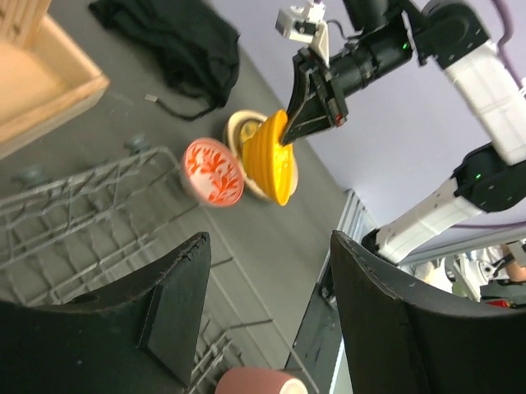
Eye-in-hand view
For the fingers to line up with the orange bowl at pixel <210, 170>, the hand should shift 4.0 inches to the left.
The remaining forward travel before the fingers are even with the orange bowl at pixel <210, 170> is 12.1 inches.
